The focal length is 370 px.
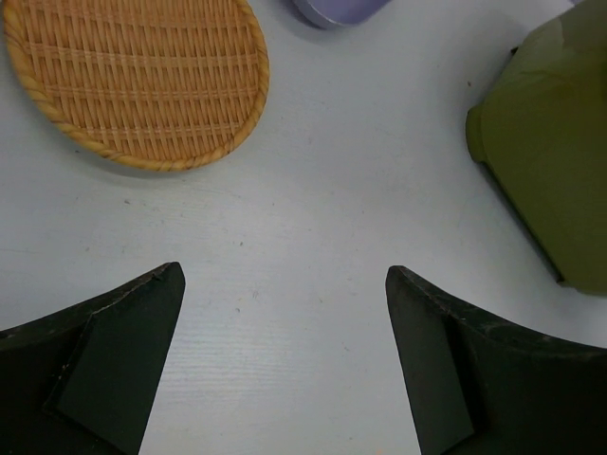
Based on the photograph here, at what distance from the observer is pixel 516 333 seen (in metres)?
0.08

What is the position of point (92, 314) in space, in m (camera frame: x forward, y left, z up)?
(0.091, 0.050, -0.021)

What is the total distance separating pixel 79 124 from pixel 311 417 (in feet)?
0.99

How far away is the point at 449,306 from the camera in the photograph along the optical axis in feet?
0.32

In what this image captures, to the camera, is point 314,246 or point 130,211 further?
point 314,246

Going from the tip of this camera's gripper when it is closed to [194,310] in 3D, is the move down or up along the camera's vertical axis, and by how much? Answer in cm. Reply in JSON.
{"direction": "down", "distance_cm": 4.6}

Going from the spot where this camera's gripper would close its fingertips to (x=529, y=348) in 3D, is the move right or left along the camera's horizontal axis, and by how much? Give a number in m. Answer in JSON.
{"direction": "right", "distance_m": 0.047}

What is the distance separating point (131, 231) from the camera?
27.5 centimetres

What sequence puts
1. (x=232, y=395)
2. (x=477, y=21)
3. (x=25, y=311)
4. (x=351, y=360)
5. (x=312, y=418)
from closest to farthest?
(x=25, y=311) < (x=232, y=395) < (x=312, y=418) < (x=351, y=360) < (x=477, y=21)

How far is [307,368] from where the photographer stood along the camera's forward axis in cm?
33.9

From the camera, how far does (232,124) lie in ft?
0.97

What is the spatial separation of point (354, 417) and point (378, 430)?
3.6cm

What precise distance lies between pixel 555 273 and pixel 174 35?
0.57m

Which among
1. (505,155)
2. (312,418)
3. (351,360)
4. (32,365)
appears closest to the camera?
(32,365)

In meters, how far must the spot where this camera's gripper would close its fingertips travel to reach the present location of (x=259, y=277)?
0.17

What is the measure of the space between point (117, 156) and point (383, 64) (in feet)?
0.95

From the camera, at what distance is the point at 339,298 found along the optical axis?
35.8 cm

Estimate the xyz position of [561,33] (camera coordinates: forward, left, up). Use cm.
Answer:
(39.5, -28.5, 21.2)

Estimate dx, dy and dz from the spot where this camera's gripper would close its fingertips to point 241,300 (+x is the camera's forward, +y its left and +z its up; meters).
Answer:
(0.163, 0.041, -0.042)

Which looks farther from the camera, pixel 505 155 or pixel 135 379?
pixel 505 155

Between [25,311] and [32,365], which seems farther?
[25,311]

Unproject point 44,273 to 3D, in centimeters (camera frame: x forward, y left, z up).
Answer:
(24.8, 17.0, -2.9)

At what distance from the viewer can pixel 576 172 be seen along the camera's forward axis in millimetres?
370

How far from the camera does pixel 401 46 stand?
0.41 metres

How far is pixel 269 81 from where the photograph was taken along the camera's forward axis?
1.091 ft

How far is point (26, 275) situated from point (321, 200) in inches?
9.33

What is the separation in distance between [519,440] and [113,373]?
0.302 ft
